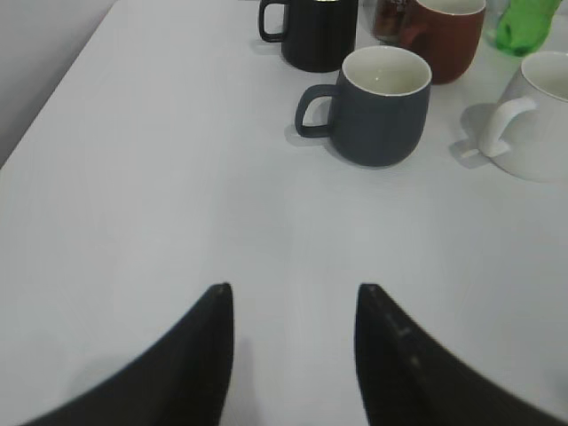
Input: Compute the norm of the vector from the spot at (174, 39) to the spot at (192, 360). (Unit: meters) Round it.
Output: 0.56 meters.
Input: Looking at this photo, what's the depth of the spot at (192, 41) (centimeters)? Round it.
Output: 57 centimeters.
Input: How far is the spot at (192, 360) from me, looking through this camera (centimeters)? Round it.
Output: 8 centimeters.
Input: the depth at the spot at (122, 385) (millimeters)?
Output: 71 millimeters.
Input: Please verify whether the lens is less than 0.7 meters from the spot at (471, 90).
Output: Yes.
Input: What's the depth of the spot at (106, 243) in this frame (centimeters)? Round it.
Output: 35 centimeters.
